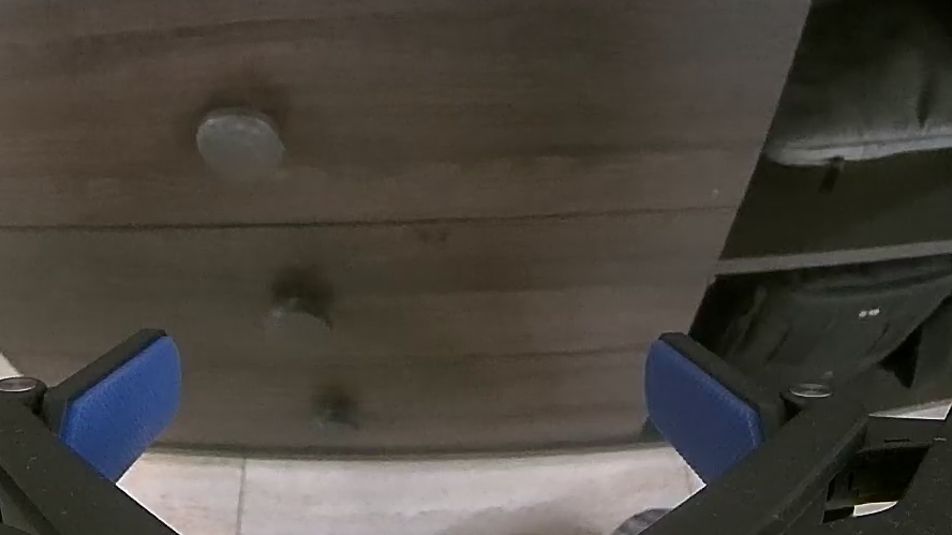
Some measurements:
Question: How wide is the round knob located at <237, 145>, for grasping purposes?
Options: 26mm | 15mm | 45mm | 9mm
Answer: 45mm

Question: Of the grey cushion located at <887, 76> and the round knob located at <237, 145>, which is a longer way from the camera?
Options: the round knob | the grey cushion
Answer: the grey cushion

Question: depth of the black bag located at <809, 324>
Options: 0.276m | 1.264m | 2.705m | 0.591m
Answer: 0.591m

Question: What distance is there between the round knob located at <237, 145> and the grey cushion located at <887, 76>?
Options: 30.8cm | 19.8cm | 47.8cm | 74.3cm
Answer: 47.8cm

